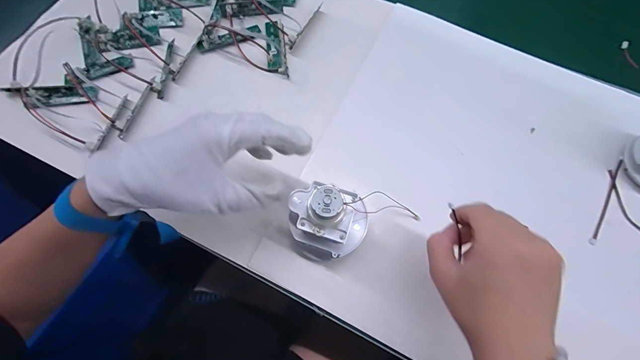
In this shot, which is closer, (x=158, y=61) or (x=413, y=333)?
(x=413, y=333)

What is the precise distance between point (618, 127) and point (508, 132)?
0.102 m

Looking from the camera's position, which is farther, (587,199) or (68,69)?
(68,69)

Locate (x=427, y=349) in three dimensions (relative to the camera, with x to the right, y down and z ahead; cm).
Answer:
(9.6, 15.4, 26.0)

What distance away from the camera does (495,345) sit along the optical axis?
0.169 metres

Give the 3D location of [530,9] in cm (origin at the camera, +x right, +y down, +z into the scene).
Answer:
(86.2, -70.1, 118.6)

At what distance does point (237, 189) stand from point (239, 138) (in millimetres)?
38

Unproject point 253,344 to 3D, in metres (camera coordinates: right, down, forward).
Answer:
(-0.110, 0.271, 0.470)

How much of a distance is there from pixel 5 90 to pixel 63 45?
0.083m

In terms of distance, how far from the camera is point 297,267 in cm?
27.9

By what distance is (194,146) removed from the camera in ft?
0.645

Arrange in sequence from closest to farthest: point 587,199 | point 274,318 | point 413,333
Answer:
point 413,333 < point 587,199 < point 274,318

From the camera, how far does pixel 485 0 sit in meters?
1.271

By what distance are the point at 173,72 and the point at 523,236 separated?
1.265 feet

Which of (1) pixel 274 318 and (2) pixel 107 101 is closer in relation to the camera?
(2) pixel 107 101

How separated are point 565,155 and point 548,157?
1.6 centimetres

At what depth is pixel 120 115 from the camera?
33.4 centimetres

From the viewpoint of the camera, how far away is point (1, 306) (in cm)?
23.8

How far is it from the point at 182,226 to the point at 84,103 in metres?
0.211

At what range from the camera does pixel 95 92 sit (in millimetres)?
345

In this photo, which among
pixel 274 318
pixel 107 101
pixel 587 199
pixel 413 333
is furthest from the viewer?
pixel 274 318

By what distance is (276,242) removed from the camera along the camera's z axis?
284 mm

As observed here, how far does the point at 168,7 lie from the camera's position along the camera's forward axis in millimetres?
396
